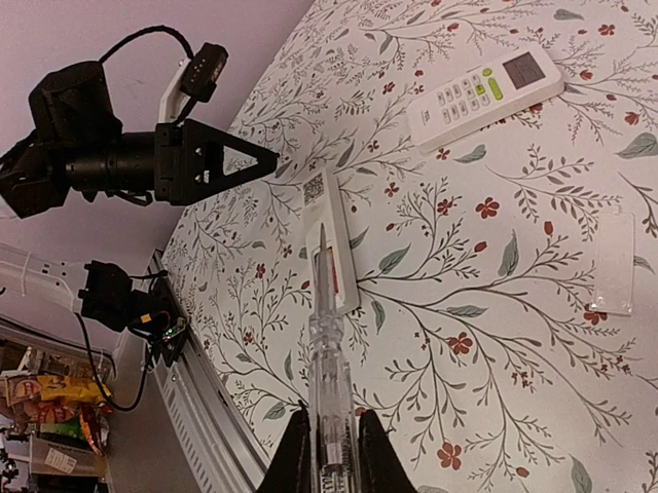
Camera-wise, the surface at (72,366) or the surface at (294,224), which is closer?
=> The surface at (294,224).
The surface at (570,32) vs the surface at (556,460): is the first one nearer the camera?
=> no
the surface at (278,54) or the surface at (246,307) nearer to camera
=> The surface at (246,307) is nearer the lens.
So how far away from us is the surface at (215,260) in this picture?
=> That's 48 cm.
